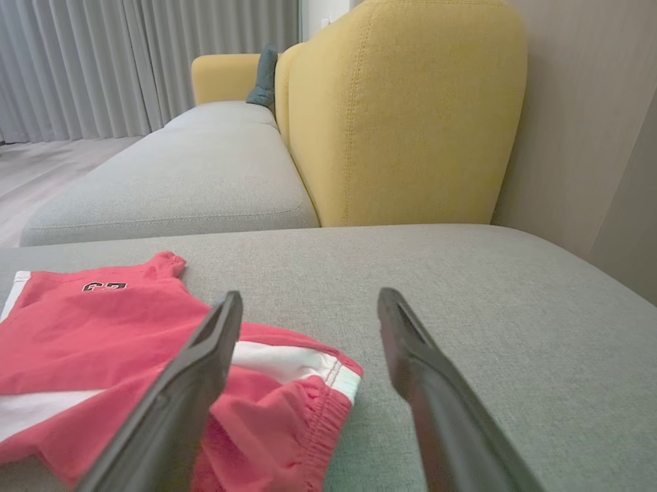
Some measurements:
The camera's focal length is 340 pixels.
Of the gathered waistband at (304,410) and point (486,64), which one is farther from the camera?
Point (486,64).
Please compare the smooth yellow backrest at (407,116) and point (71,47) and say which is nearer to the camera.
The smooth yellow backrest at (407,116).
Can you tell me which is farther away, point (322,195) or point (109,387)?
Point (322,195).
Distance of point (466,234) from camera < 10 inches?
No.
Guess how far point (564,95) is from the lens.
~20.8 inches.
